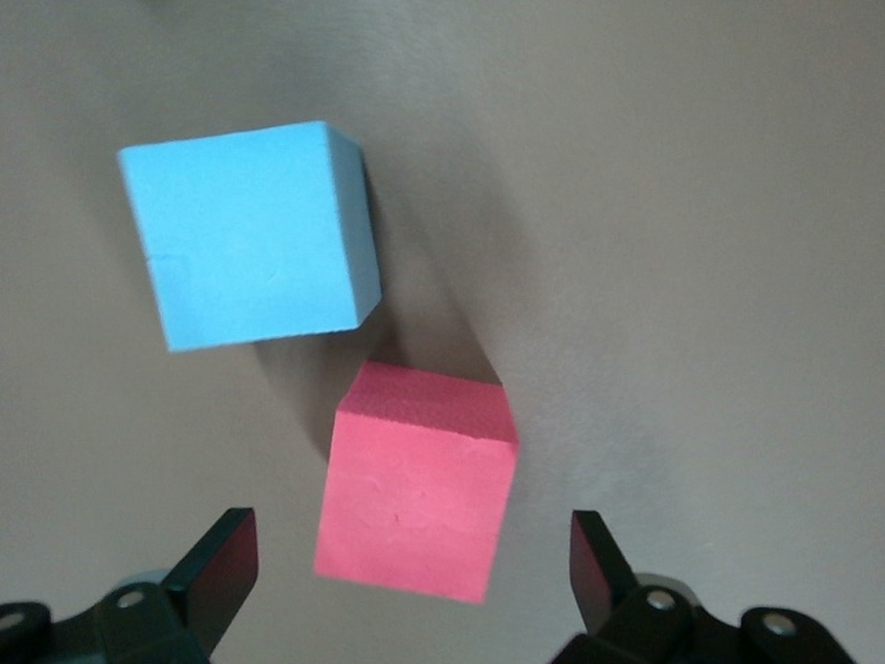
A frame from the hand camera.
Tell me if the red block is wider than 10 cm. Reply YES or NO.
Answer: NO
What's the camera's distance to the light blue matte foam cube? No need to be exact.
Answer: Approximately 15 cm
